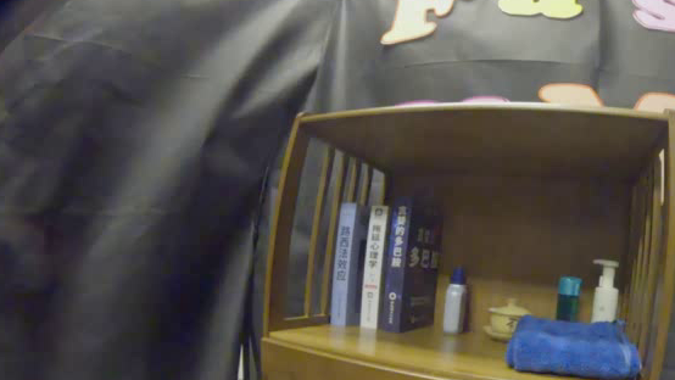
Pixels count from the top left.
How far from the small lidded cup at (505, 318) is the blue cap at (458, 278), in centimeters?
12.9 cm.

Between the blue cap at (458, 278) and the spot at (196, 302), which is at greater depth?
The spot at (196, 302).

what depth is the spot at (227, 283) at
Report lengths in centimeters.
98.9 cm.

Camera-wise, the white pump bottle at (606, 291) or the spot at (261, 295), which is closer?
The white pump bottle at (606, 291).

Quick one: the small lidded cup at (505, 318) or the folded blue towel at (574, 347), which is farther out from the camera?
The small lidded cup.

